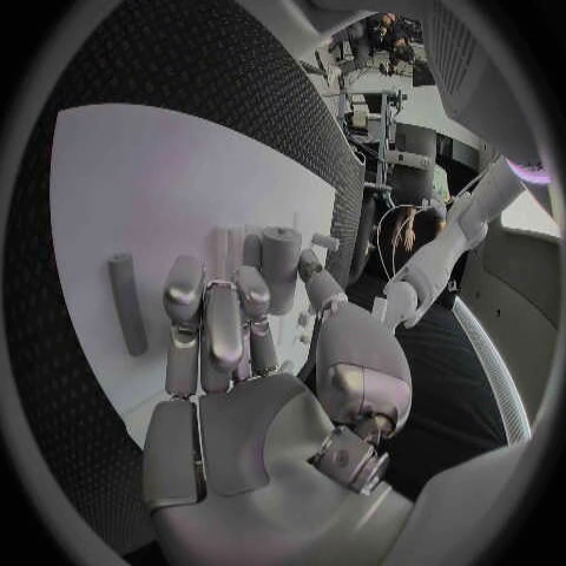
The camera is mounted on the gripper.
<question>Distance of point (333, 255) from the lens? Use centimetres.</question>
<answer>Approximately 40.1 centimetres.</answer>
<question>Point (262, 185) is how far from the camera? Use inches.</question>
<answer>Approximately 5.8 inches.</answer>
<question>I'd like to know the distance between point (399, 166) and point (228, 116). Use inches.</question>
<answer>Approximately 53.5 inches.</answer>
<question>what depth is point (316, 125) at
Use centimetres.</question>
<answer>Approximately 20.0 centimetres.</answer>
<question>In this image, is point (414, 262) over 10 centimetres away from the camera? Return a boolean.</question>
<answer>True</answer>
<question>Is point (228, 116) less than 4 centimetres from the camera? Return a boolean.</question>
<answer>False</answer>
